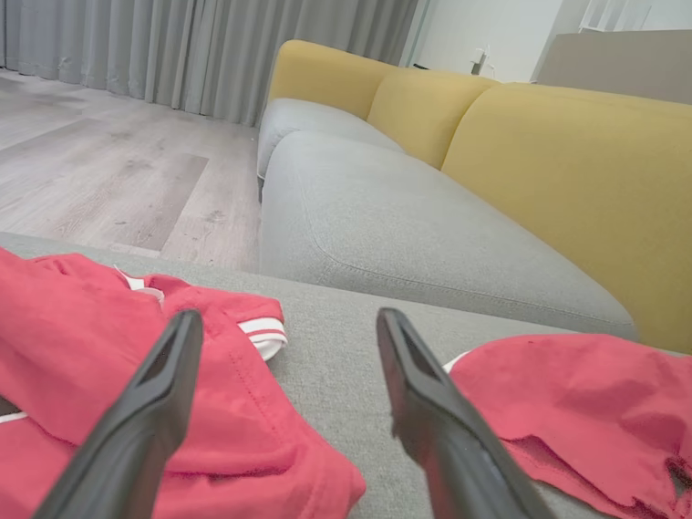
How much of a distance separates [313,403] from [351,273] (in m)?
0.363

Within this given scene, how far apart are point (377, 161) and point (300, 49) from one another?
5.667ft

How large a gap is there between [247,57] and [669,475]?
11.514 ft

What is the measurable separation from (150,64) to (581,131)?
119.68 inches

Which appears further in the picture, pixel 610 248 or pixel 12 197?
pixel 12 197

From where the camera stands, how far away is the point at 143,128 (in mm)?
2415

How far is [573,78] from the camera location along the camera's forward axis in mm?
1635

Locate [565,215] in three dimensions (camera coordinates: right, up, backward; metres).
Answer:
(0.468, 0.092, -1.029)

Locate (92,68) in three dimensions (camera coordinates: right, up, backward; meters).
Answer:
(-1.823, 1.386, -3.063)

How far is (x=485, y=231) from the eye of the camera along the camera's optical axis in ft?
2.708

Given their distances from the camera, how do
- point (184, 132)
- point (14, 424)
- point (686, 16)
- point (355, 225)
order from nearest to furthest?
1. point (14, 424)
2. point (355, 225)
3. point (686, 16)
4. point (184, 132)

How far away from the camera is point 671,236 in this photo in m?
0.791

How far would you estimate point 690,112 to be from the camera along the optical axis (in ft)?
2.890

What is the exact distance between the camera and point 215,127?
9.728 feet

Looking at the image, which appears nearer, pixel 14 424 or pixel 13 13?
pixel 14 424

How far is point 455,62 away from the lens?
8.244ft

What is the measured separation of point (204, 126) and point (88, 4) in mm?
1195

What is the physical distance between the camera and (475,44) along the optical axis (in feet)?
7.654

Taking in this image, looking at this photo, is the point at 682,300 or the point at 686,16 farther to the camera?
the point at 686,16

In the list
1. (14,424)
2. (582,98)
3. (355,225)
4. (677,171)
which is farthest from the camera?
(582,98)

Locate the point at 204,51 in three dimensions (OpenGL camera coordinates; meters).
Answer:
(-1.018, 1.500, -3.183)

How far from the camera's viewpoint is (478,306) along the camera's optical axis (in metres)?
0.648

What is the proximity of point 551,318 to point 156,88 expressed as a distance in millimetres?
3333
